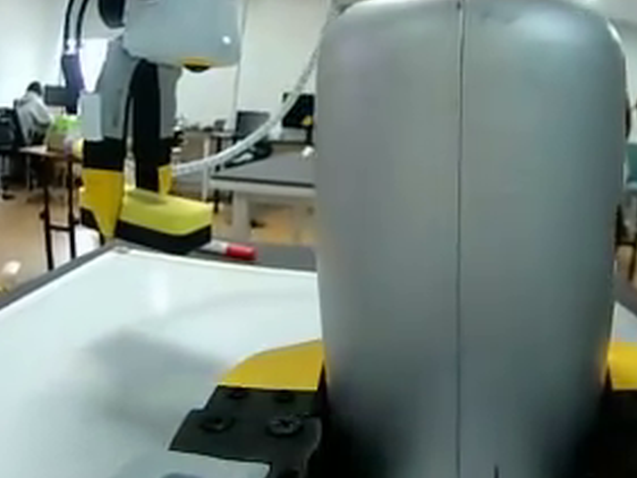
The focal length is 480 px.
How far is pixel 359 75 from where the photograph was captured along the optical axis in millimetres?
68

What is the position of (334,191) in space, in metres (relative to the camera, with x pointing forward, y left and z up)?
(0.076, -0.003, 0.007)

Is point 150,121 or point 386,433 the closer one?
point 386,433

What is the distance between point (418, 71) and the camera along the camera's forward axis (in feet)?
0.204

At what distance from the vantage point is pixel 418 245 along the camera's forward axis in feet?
0.221

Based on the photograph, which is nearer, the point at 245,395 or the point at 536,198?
the point at 536,198

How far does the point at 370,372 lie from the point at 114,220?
0.994 feet

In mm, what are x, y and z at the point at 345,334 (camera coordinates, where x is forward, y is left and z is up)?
(80, -4, -16)

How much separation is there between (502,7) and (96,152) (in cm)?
31.5

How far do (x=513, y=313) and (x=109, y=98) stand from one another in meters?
0.317

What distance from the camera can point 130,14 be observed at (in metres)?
0.289

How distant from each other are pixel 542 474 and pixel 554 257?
4.1cm

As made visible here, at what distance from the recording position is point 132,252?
588 millimetres

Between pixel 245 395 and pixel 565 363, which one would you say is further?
pixel 245 395

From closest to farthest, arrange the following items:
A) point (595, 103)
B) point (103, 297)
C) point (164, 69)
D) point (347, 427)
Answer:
point (595, 103), point (347, 427), point (164, 69), point (103, 297)

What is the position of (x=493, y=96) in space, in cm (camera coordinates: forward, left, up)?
(5.9, -2.3, 1.9)

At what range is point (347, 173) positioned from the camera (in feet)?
0.237

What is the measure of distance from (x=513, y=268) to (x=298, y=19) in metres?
4.961

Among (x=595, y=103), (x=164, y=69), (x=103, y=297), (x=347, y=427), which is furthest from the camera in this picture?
(x=103, y=297)

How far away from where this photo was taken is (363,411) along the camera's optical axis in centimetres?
8.0

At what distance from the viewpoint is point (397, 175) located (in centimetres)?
6.7

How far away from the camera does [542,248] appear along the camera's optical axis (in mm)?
63

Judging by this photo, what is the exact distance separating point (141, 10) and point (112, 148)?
0.310ft
